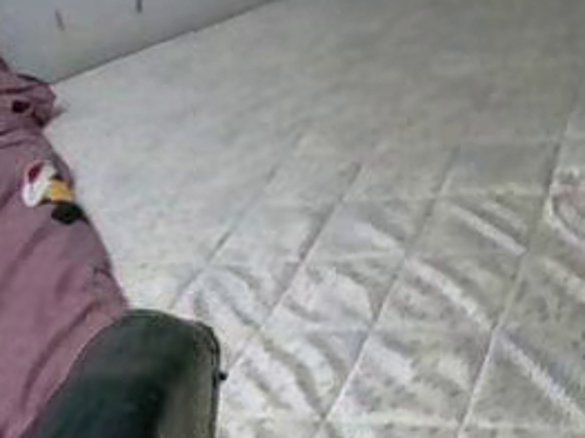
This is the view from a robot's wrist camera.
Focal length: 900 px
Identify the one closer to the camera: the point at (105, 219) or the point at (36, 287).
The point at (36, 287).

From this vantage point, how far off is the point at (47, 96), in inches?
47.1 inches.

Need to know if the point at (230, 70) is further from the camera than the point at (339, 314). Reply YES or NO.
YES.

depth of the point at (385, 7)
Answer in inches.
50.2 inches.

Give me the range from the camera to the point at (83, 172). Answer in inches.
41.1 inches.

Measure the point at (47, 96) to the point at (230, 70), straight line. Answer in inches.
9.4 inches.

